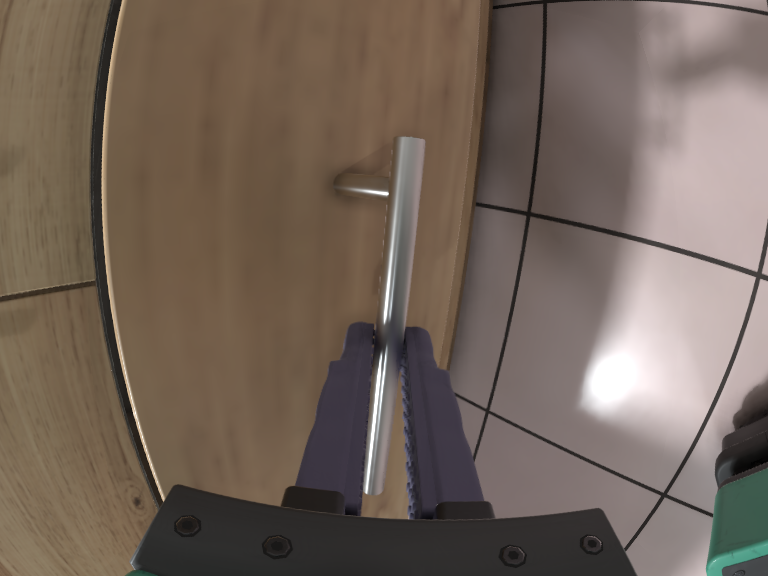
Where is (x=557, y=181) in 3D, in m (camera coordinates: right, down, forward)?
(0.225, -0.138, 0.441)

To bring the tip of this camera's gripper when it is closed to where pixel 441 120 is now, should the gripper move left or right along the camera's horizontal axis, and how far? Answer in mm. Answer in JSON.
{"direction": "right", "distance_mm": 30}

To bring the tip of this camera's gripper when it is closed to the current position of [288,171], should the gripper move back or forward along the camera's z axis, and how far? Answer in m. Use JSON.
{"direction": "back", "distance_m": 0.025}

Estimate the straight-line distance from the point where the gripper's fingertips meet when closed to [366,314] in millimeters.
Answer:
33

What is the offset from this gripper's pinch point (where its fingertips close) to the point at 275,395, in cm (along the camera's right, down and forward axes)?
(-5.2, 2.7, 0.1)

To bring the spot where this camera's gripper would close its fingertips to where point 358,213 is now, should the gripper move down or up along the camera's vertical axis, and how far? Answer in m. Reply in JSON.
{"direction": "up", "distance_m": 0.058}

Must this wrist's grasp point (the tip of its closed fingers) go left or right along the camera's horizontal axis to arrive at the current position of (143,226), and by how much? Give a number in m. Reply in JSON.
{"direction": "left", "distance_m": 0.082}

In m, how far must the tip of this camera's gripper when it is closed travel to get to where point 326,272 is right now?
0.042

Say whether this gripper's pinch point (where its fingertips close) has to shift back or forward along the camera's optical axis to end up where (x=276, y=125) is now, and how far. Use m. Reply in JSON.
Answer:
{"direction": "back", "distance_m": 0.035}

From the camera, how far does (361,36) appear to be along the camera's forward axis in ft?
0.468

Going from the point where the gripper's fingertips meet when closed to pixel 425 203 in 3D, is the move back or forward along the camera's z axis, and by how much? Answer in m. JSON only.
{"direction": "forward", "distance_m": 0.038}

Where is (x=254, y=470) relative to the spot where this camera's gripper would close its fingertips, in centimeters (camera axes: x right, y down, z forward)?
(-6.8, 6.9, 0.2)

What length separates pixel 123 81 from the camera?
8.7 cm

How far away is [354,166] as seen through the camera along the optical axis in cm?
16.3

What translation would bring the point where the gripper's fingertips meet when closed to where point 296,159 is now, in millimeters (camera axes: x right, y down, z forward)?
(-37, -75, -25)

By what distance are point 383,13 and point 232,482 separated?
240 millimetres

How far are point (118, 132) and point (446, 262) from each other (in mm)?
191

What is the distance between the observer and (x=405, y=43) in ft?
0.527

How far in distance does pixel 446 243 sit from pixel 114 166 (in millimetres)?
183

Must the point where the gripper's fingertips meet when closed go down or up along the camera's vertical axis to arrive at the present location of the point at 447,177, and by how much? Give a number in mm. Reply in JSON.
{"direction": "up", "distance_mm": 88}
